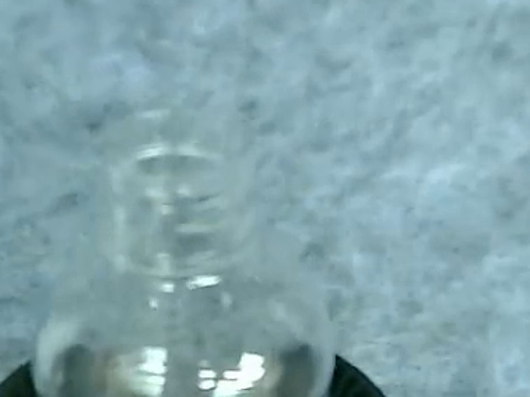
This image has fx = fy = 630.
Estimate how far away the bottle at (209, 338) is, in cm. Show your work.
Physical span ≈ 4.7 cm
Edge pixels: (38, 338), (329, 338)
Apparent span = 329 - 38 = 291 px
Depth = focal length × physical span / apparent span = 630 × 4.7 / 291 = 10.2 cm
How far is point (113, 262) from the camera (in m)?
0.094
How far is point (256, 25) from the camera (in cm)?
7.8
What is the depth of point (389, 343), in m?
0.107
